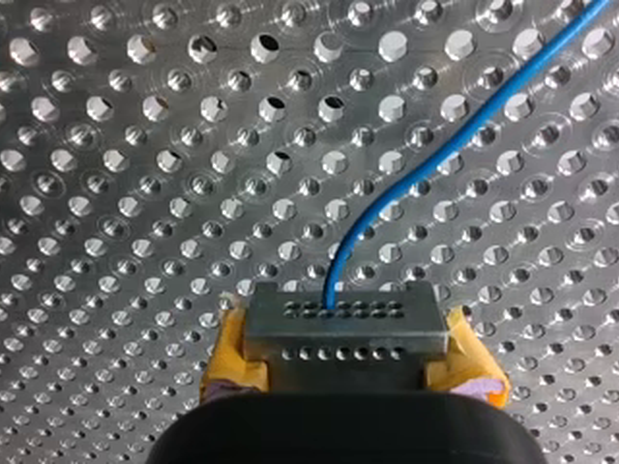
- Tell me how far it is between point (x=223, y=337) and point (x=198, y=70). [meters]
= 0.097
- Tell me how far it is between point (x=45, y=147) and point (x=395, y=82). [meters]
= 0.129
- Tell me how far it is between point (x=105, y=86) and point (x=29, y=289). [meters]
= 0.111
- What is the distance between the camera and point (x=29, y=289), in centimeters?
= 26.3
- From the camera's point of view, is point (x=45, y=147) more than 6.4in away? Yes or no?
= yes
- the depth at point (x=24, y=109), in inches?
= 8.3
